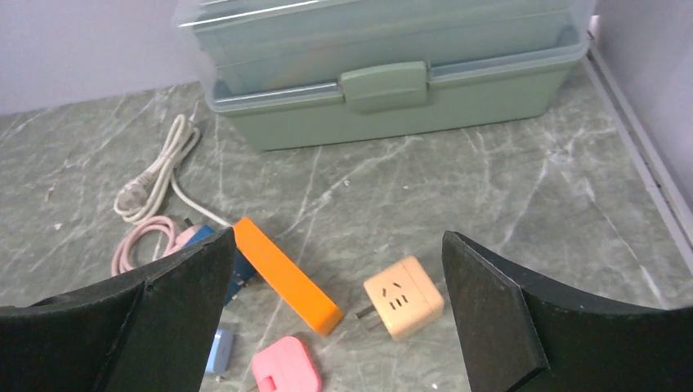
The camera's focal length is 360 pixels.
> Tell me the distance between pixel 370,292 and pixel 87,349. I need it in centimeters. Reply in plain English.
The real-world distance between pixel 370,292 and pixel 87,349 is approximately 27.9 cm.
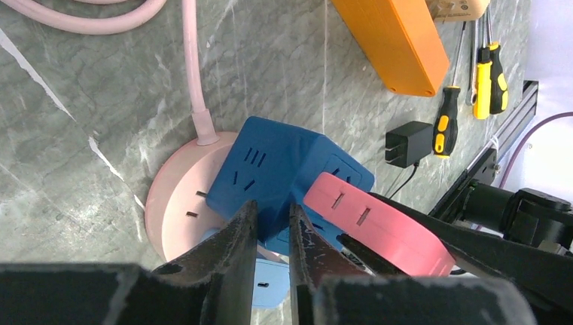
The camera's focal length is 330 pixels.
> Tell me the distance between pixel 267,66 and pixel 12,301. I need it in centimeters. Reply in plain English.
The real-world distance between pixel 267,66 and pixel 12,301 is approximately 20.9 cm.
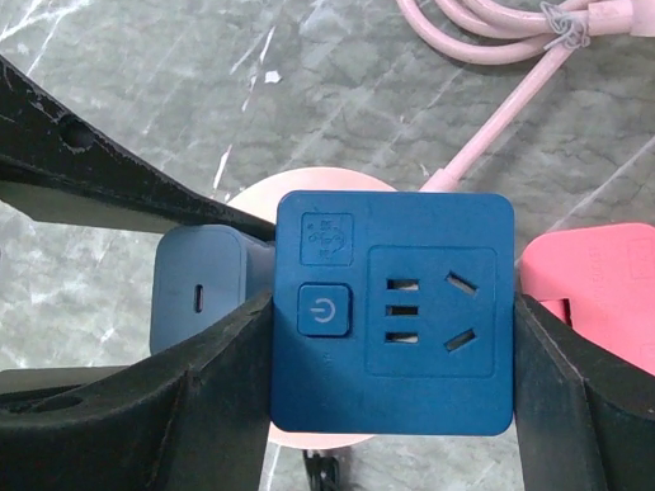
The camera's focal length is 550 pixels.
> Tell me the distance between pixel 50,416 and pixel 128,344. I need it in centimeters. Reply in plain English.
The real-world distance between pixel 50,416 and pixel 128,344 is approximately 24.9 cm.
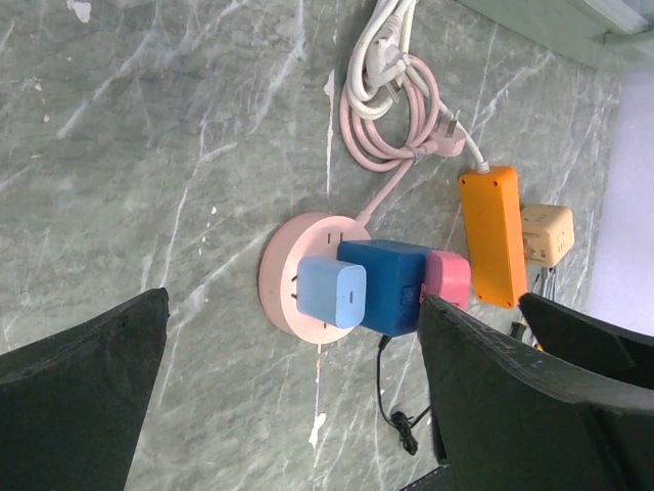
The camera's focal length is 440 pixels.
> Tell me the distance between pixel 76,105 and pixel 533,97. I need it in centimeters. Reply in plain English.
The real-world distance between pixel 76,105 and pixel 533,97 is approximately 51.0 cm.
